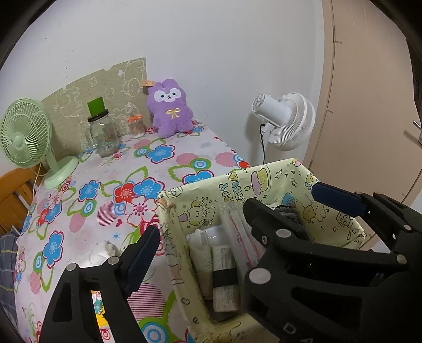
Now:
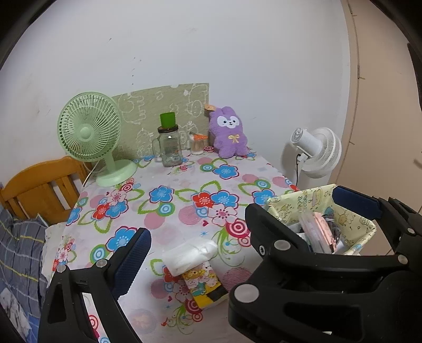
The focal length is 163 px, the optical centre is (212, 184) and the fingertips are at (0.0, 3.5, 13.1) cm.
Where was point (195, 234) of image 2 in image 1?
[107, 238]
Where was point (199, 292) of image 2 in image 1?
[96, 310]
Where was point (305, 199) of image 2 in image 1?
[236, 187]
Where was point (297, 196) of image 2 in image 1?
[217, 184]
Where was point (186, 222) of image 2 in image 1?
[102, 222]
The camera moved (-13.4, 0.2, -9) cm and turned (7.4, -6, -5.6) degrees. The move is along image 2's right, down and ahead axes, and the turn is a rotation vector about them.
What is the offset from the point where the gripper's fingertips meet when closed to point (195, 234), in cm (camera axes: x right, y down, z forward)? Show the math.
Match in image 1: (107, 238)
Lens distortion: too large to triangulate
Depth by eye: about 32.7 cm
Right of the camera: about -3.7 cm
Down from the camera: about 10.5 cm
Offset = (right, down, depth) - fingertips = (-3.7, 10.5, 32.7) - (0.0, 3.5, 13.1) = (-3.7, 7.0, 19.6) cm
Between the fingers? no
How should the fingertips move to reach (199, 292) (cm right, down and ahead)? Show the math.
Match in image 1: (96, 310)
Lens distortion: too large to triangulate
Depth by eye: about 20.4 cm
Right of the camera: about -2.0 cm
Down from the camera: about 16.1 cm
Offset = (right, down, depth) - fingertips = (-2.0, 16.1, 20.4) - (0.0, 3.5, 13.1) = (-2.0, 12.6, 7.3) cm
Between the fingers? no
